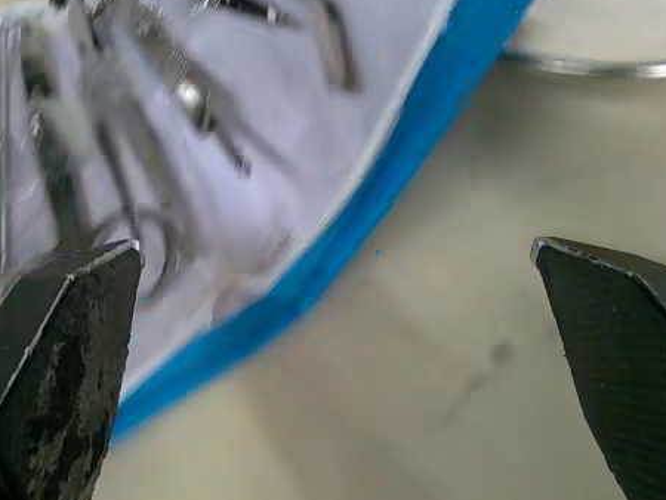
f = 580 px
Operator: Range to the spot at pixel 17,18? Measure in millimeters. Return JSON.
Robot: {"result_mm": 195}
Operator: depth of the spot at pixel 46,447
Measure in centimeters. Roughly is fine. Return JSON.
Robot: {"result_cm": 6}
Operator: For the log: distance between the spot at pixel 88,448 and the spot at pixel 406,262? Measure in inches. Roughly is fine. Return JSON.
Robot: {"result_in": 3}
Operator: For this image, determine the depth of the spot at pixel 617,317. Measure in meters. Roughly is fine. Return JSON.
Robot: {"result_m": 0.08}
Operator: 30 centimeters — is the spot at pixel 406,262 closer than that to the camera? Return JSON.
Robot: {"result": true}
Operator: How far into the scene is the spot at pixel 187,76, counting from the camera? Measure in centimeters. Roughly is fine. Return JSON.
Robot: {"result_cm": 15}
